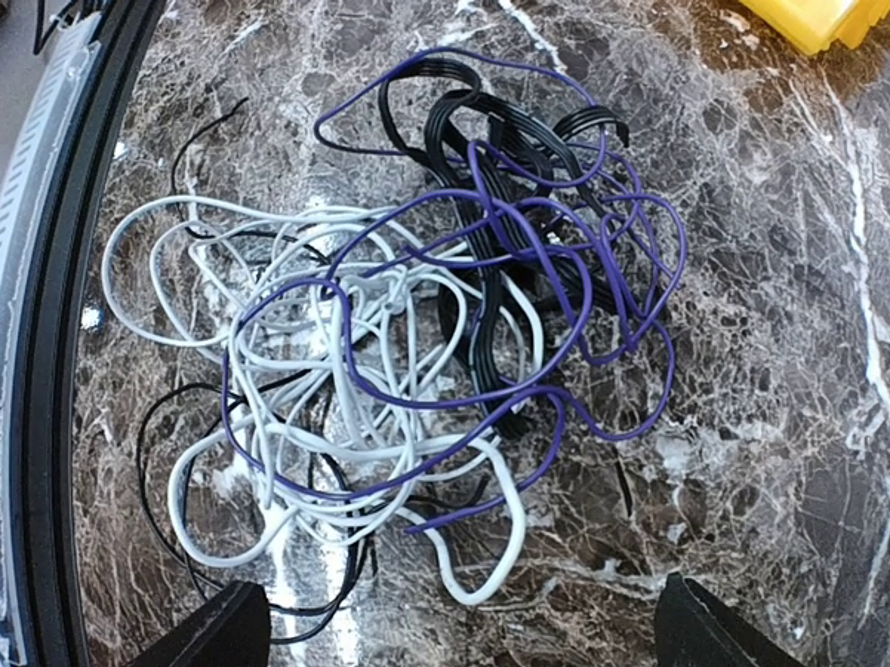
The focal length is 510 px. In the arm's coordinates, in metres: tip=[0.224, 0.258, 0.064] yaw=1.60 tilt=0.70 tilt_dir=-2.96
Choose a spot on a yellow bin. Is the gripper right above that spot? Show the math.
Yellow bin: pixel (810, 22)
Where the gripper would land: (485, 570)
Offset right in the picture ≈ 0.138 m
Offset up in the picture ≈ 0.186 m
Picture right, in the arm's axes = (cos(yaw), sin(yaw)) = (cos(1.60), sin(1.60)) = (-0.029, 1.000)
Picture up, in the arm's axes = (-sin(yaw), cos(yaw)) = (-1.000, -0.029)
Move = offset right × picture right + offset up × picture up = 0.138 × (-0.029, 1.000) + 0.186 × (-1.000, -0.029) = (-0.190, 0.133) m
Target = tip + move = (0.224, 0.258) + (-0.190, 0.133) = (0.034, 0.391) m
Length of the move = √((-0.190)² + 0.133²) = 0.232 m
Lined up (within 0.02 m)? 0.232 ≥ 0.02, so no
